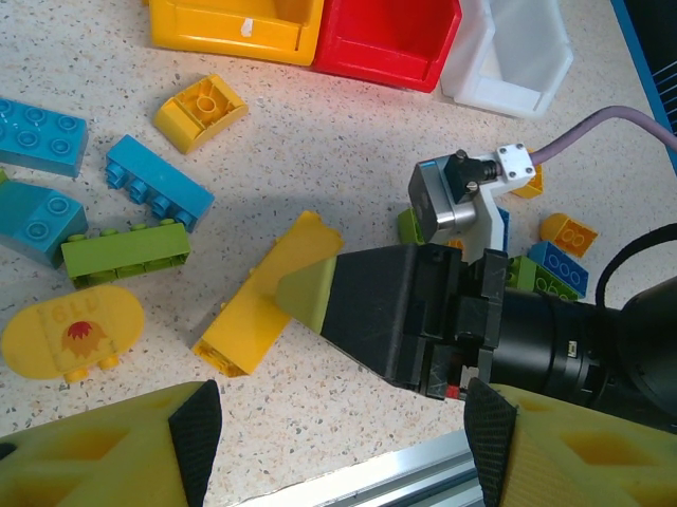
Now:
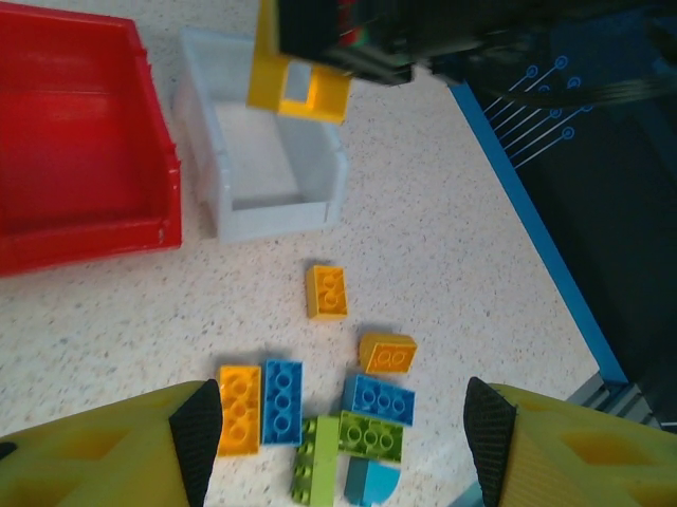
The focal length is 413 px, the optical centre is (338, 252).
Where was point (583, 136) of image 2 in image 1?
out of view
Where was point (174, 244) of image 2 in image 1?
[429, 88]
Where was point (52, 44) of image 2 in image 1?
out of view
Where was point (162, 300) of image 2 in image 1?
[404, 134]
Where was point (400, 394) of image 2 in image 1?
[577, 270]
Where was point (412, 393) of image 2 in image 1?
[586, 272]
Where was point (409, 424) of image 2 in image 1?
[583, 294]
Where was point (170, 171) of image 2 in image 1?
[454, 17]
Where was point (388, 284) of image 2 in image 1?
[565, 188]
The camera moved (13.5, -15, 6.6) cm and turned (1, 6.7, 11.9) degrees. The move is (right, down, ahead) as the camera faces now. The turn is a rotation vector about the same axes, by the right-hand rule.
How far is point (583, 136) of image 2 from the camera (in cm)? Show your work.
Match in image 1: out of view, so can't triangulate
Depth ≈ 58.0 cm
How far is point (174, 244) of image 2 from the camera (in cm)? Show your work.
Match in image 1: (429, 88)
Lens distortion: small
Without the rotation = (429, 88) rotated by (-1, -6.7, -11.9) degrees = (345, 88)
Disparity in x = 345 − 174 = 171 px
Pixels from centre = 345 − 338 = 7 px
Depth = (focal length × move right − pixels from centre × move ahead) / disparity = (413 × 13.5 − 7 × 6.6) / 171 = (5575.5 − 46.2) / 171 = 5529.3 / 171 = 32.3 cm
